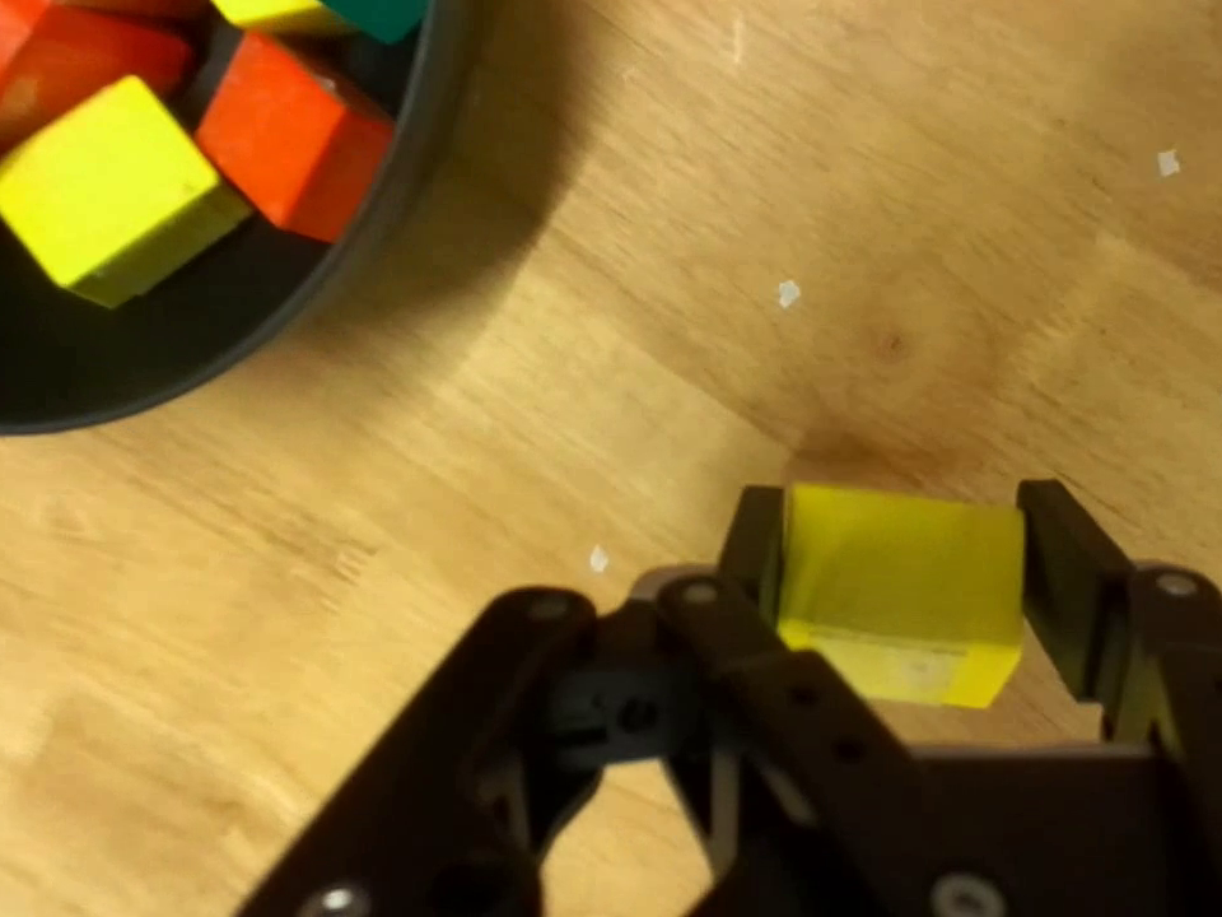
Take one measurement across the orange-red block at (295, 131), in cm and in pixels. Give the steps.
Physical span: about 2.8 cm
Endpoints: (252, 205), (325, 81)
Span in the image = sqrt((325 - 252)^2 + (205 - 81)^2) = 144 px
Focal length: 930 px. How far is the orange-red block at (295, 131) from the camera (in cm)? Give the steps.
Depth = focal length * physical span / span in the image = 930 * 2.8 / 144 = 18.1 cm
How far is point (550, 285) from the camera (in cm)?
21.0
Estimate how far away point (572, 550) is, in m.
0.225
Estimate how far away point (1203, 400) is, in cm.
20.3
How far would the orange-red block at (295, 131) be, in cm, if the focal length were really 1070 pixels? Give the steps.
Depth = focal length * physical span / span in the image = 1070 * 2.8 / 144 = 20.8 cm
